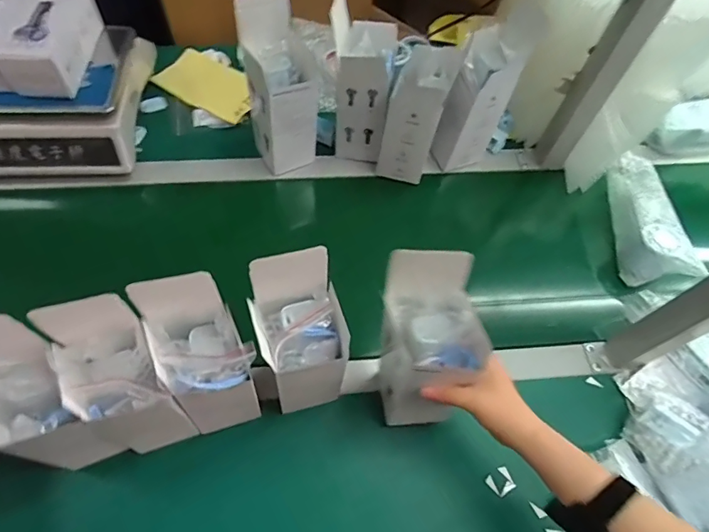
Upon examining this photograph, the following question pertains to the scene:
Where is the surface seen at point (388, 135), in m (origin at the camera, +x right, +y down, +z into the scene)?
(0.047, -0.186, 0.675)

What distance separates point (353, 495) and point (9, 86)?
68.7 centimetres

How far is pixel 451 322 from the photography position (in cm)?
44.8

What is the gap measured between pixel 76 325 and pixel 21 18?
479 mm

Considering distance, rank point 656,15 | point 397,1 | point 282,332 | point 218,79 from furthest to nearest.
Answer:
1. point 397,1
2. point 218,79
3. point 656,15
4. point 282,332

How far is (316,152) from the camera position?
76.0 cm

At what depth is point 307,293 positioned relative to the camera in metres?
0.451

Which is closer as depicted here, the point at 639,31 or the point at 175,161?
the point at 639,31

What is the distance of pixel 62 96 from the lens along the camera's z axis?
0.626m

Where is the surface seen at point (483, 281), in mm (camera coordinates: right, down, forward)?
(304, 38, 1134)

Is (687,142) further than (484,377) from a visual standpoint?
Yes

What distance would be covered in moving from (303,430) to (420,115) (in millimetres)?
431

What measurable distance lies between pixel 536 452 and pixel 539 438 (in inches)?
0.50

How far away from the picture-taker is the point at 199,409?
1.734 feet

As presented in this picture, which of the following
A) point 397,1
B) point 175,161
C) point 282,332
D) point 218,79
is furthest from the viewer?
point 397,1

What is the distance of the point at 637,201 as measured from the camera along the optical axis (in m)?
0.704

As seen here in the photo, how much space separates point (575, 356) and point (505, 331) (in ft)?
0.521

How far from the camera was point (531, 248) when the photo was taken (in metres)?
1.005

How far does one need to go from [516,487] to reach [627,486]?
146mm

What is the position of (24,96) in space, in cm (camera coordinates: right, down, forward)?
(-45.6, -23.4, 62.9)

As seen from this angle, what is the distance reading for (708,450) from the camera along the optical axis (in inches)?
19.53

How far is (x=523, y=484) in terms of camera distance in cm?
55.1

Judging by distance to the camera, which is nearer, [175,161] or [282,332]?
[282,332]
